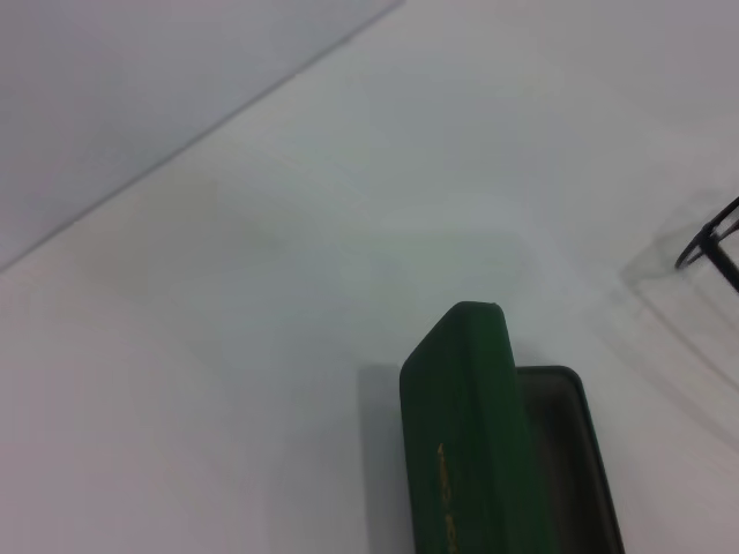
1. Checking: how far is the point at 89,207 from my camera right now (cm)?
34.7 cm.
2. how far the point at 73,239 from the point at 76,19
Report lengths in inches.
4.2 in.
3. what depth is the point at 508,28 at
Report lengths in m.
0.442 m.
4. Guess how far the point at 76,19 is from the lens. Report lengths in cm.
27.3 cm.
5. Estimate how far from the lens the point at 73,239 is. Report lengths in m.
0.338 m.
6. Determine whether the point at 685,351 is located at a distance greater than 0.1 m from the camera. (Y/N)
Y.
